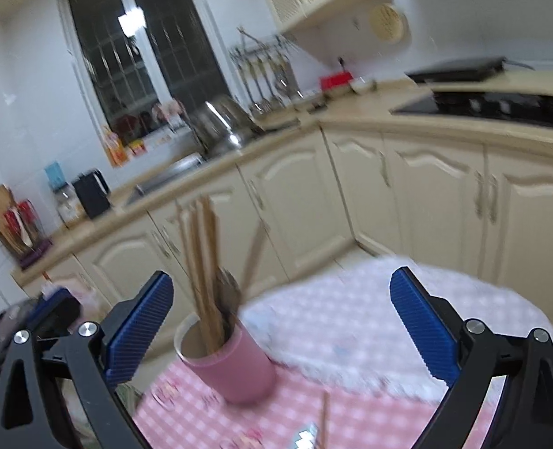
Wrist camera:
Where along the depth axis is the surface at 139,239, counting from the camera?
Maybe 1064 millimeters.

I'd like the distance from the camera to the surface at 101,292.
Roughly 1064 millimeters.

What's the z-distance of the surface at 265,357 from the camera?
315 millimeters or so.

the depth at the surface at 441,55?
About 904 millimeters from the camera.

